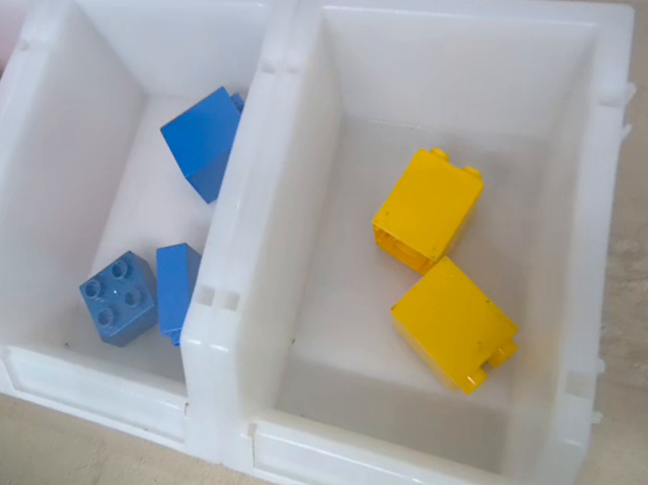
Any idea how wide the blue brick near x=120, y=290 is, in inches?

About 1.4 inches across.

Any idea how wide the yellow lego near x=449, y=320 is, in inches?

About 1.7 inches across.

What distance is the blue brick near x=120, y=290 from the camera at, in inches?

The depth is 10.5 inches.

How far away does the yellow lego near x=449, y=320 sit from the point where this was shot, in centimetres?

Roughly 21.5 centimetres from the viewpoint.

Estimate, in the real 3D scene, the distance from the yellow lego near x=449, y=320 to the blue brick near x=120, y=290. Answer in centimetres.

~15.5 centimetres

